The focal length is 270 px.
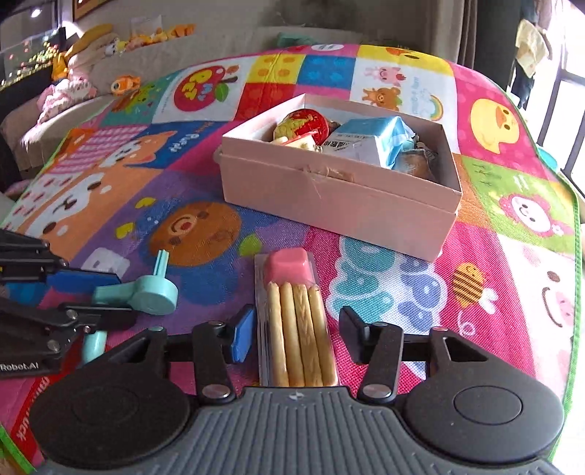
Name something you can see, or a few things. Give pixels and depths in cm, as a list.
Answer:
- pink box (339, 190): 19.7 cm
- biscuit-stick packet (296, 322): 12.5 cm

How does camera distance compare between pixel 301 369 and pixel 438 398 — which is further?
pixel 301 369

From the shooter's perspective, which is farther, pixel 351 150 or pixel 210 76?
pixel 210 76

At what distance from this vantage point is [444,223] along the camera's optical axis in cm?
17.8

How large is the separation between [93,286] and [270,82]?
0.452 m

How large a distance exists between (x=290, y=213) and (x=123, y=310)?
152mm

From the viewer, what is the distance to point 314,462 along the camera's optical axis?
0.037 m

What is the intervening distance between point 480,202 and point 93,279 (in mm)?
407

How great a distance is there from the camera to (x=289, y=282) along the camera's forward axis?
0.144m

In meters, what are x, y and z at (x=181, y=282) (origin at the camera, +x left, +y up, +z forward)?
(0.083, -0.026, 0.185)

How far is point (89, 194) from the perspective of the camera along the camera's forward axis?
270mm

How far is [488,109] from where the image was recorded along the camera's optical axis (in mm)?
373

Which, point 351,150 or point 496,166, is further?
point 496,166

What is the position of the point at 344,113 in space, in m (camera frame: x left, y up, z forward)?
(-0.065, 0.180, 0.334)

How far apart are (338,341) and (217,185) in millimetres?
209

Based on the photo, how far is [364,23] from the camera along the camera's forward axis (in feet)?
3.008

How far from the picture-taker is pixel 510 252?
0.716 feet

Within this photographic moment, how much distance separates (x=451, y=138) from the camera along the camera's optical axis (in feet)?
1.268
